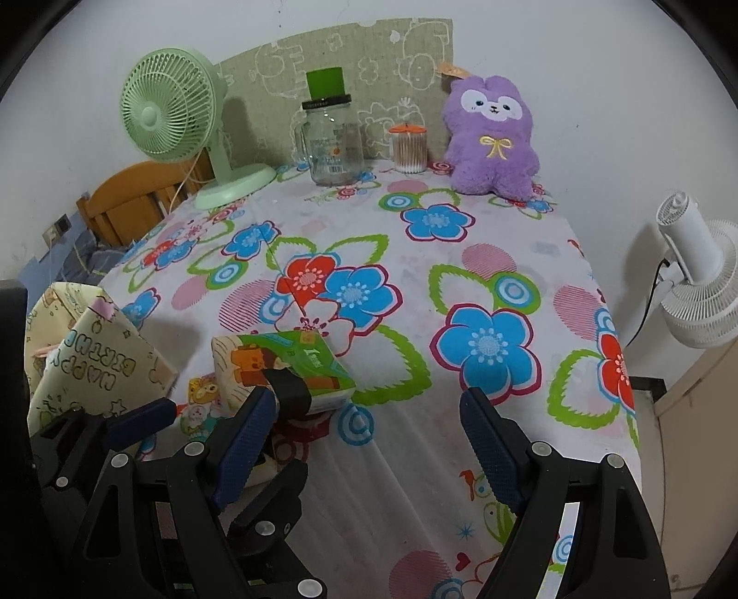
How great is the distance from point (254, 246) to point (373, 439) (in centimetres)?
25.7

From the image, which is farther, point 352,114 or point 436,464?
point 352,114

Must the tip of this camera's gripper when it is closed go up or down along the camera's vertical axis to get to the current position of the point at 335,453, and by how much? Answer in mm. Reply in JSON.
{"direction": "down", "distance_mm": 41}

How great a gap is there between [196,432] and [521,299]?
0.834 ft

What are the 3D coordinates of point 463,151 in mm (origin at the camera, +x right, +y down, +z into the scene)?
(130, -220, 320)

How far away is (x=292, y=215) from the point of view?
1.144ft

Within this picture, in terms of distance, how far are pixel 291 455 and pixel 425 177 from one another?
40.9 cm

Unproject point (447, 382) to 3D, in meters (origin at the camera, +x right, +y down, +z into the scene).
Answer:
(0.051, 0.042, 0.170)

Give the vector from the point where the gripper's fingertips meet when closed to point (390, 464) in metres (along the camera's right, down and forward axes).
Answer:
(0.012, 0.045, 0.011)

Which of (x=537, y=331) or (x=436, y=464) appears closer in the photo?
(x=436, y=464)

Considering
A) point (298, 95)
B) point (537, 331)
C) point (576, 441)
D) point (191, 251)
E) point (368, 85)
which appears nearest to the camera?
point (576, 441)

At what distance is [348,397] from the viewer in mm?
156

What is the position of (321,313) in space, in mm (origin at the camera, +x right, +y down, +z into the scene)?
(-35, -2, 223)

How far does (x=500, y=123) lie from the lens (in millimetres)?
285

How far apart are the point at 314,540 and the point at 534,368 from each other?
17.2 centimetres

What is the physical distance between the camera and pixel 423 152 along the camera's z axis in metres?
0.39

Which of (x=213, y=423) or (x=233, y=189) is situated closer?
(x=213, y=423)

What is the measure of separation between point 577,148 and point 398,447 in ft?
1.83

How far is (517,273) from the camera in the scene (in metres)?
0.23

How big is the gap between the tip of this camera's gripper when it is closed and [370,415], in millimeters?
40

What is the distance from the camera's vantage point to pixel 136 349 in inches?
5.79

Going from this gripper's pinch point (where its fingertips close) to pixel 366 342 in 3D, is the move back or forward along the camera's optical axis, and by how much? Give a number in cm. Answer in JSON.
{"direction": "forward", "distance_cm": 6.9}

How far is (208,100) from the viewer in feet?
0.89

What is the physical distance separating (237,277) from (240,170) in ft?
1.21

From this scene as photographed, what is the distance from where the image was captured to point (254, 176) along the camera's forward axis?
450mm

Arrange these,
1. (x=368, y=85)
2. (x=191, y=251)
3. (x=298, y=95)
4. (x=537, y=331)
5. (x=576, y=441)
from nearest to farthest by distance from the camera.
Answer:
(x=576, y=441) → (x=537, y=331) → (x=191, y=251) → (x=368, y=85) → (x=298, y=95)

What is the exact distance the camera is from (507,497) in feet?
0.22
